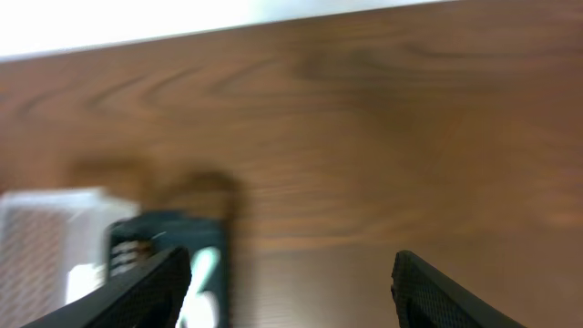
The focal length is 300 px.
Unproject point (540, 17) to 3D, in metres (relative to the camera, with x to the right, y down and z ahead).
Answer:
(0.374, -0.215, 0.435)

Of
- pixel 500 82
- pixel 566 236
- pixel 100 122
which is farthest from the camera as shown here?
pixel 100 122

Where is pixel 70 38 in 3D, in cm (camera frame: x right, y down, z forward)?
(-34.2, -19.4, 45.9)

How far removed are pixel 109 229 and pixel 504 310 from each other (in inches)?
18.60

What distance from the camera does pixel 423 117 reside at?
16.39 inches

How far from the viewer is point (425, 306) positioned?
0.243ft

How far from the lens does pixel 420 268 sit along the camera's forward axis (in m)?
0.077

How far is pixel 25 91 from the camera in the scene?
0.478 meters

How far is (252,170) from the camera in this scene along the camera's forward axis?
1.376 ft

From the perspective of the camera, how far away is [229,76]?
17.90 inches

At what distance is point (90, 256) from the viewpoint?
411mm

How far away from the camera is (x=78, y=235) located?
1.375ft

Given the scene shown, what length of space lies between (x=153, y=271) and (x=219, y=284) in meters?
0.341

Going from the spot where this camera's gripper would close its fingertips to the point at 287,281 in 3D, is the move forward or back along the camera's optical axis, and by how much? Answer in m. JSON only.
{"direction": "forward", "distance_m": 0.288}

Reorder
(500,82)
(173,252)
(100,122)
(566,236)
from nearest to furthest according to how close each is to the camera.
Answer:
(173,252) < (566,236) < (500,82) < (100,122)

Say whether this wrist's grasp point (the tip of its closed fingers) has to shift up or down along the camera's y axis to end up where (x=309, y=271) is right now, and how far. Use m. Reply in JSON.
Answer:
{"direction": "down", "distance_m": 0.107}

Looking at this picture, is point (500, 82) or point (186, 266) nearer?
point (186, 266)

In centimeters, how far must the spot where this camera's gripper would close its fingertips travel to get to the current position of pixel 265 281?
31.6

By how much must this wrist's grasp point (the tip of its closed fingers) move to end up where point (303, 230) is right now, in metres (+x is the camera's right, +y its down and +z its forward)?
(0.020, 0.055, 0.301)

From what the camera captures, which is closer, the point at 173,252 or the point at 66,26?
the point at 173,252

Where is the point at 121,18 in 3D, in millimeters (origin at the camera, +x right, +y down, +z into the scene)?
(-248, -214, 434)

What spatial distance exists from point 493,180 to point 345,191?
19.6 centimetres

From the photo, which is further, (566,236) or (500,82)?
(500,82)

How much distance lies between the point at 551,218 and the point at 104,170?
2.022ft

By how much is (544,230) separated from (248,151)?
400 mm

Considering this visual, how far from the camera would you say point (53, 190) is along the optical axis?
437mm

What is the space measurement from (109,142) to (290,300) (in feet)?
1.149
